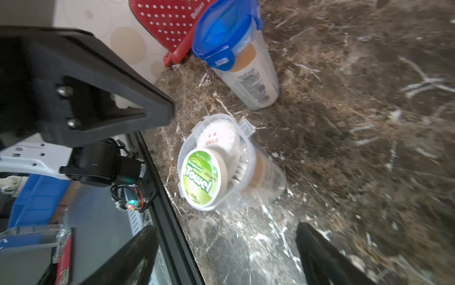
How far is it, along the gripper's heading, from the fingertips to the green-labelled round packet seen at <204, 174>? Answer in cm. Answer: 4.1 cm
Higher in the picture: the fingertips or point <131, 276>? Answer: the fingertips
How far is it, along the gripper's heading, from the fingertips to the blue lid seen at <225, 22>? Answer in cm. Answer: 15.7 cm
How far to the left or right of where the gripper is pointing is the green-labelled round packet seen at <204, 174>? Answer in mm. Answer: left: 19 mm
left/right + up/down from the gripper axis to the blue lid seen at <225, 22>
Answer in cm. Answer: left: 0.4 cm, up: 12.0 cm
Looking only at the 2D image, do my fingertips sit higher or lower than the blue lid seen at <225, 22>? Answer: lower
